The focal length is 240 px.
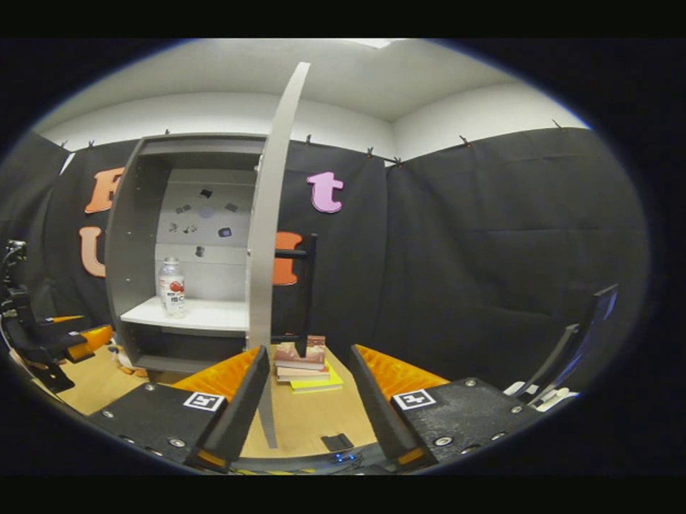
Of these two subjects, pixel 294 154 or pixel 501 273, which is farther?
pixel 294 154

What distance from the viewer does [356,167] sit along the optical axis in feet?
3.894

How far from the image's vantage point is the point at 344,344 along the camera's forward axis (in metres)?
1.174

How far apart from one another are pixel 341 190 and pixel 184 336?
1111 mm

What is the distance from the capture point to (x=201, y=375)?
8.8 centimetres

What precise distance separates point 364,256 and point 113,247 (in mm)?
1086

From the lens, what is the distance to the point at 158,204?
0.620 m

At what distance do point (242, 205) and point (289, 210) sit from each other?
29.1cm

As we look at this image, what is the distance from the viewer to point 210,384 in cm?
8.3

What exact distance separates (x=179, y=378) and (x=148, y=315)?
273 millimetres

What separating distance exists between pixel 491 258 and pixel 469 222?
19.5cm

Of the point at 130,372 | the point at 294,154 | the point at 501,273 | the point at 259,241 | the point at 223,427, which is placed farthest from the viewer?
the point at 294,154

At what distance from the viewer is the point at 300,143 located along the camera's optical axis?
109.0cm

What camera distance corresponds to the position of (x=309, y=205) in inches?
43.55

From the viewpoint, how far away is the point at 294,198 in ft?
3.532

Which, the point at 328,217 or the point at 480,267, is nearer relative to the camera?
the point at 480,267

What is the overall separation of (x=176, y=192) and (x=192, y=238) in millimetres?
233

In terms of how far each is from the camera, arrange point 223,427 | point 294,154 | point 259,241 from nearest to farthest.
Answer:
1. point 223,427
2. point 259,241
3. point 294,154

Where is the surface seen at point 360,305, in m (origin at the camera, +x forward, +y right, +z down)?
(1.197, 0.099, 0.297)

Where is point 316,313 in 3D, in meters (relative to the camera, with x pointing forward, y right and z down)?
(1.121, -0.132, 0.326)

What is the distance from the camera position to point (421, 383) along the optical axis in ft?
0.308

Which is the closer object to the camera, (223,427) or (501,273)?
(223,427)

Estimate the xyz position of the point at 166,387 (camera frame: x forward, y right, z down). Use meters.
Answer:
(0.061, -0.075, 0.067)
